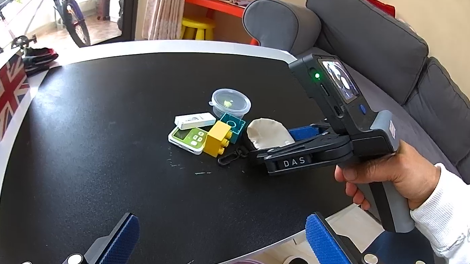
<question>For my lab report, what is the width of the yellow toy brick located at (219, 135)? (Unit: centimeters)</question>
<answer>2.7cm.</answer>
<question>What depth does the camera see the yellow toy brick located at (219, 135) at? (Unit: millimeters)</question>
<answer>238mm.</answer>
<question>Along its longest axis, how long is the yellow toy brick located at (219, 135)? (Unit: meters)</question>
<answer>0.042m.</answer>
